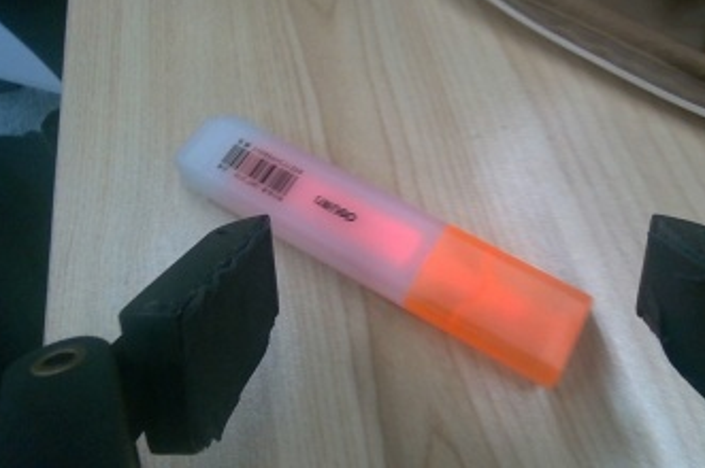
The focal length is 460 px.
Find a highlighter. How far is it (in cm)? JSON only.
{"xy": [392, 245], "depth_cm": 11.7}
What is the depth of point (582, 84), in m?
0.152
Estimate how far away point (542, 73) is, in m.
0.154
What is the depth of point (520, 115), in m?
0.148
